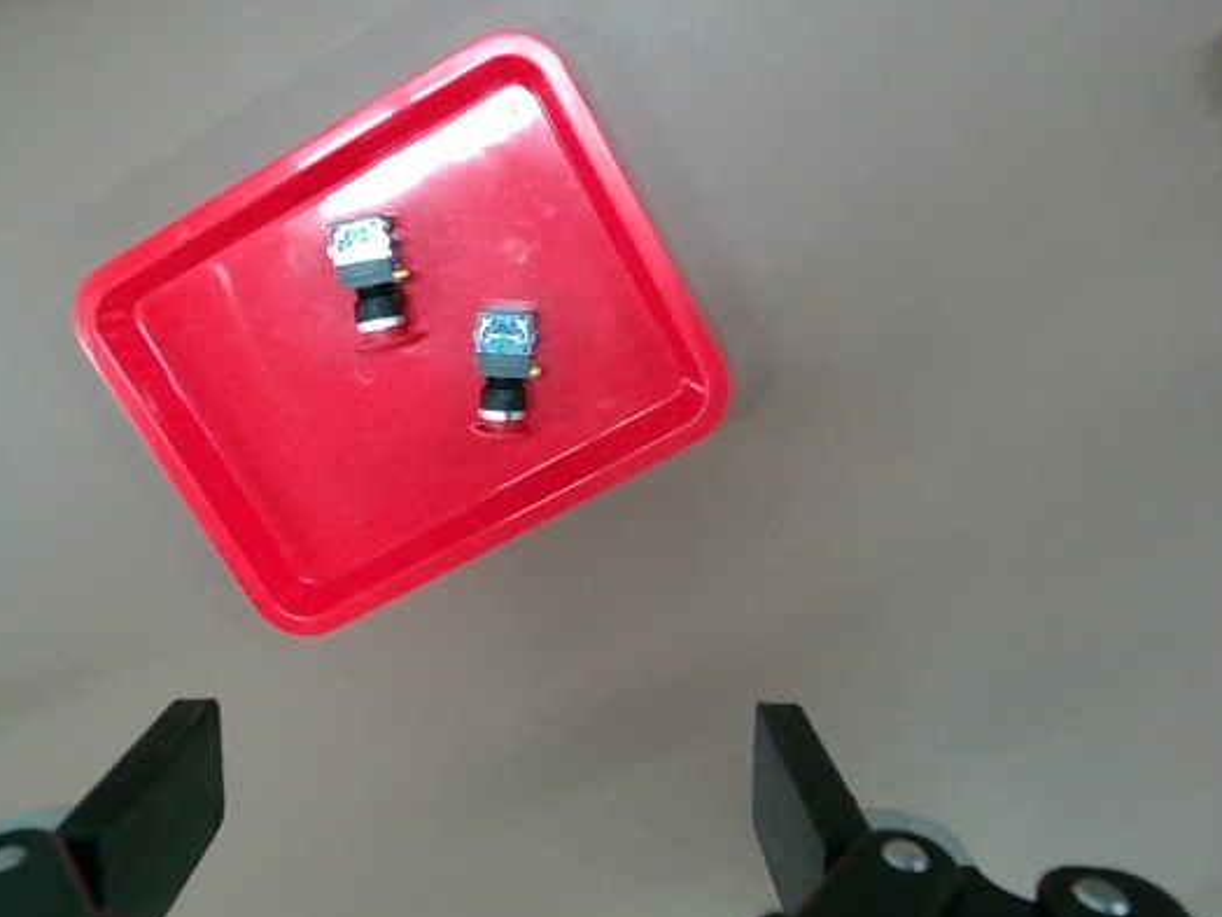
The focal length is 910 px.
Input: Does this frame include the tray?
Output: Yes
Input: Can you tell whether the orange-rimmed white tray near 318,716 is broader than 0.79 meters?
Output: No orange-rimmed white tray in view
